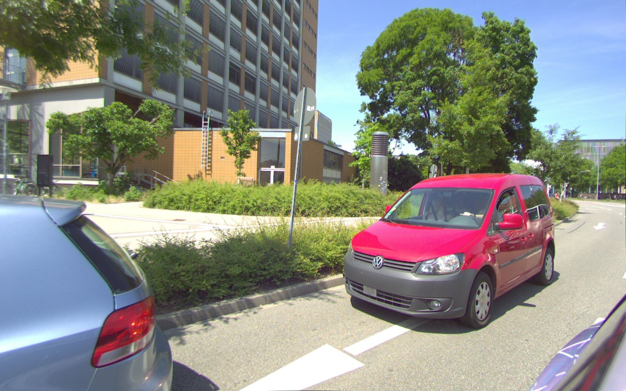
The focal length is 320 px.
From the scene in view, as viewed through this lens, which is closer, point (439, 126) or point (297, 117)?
point (297, 117)

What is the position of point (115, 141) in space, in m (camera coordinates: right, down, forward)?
(-12.44, -3.11, 20.82)

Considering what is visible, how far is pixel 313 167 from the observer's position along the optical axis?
85.4 feet

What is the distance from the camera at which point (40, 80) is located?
13.4 feet

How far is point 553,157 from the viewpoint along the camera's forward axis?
18344mm

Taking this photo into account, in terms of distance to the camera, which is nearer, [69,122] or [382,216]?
[382,216]

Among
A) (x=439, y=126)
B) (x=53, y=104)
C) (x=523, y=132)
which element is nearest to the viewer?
(x=439, y=126)

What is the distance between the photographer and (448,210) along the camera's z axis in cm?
554

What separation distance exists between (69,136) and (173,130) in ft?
22.5

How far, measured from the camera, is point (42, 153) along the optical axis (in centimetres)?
2398

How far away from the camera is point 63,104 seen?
23185 millimetres

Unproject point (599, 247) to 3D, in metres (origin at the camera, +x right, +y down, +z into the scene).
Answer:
(8.30, 1.54, 9.24)

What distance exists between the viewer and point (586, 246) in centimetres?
941

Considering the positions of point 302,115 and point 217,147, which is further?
point 217,147

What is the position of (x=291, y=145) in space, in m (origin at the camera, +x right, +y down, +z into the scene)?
(-1.21, -3.06, 22.43)

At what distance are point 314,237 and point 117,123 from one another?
17.9 metres

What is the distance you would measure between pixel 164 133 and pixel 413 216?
18.9 m

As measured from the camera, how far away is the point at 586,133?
2627cm

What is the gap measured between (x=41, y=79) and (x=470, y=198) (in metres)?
6.83

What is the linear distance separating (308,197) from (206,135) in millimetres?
12339

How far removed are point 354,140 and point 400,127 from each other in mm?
19931

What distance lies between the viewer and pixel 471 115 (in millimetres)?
9855

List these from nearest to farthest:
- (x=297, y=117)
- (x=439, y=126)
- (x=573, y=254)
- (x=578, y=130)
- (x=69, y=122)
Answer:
(x=297, y=117) → (x=573, y=254) → (x=439, y=126) → (x=69, y=122) → (x=578, y=130)
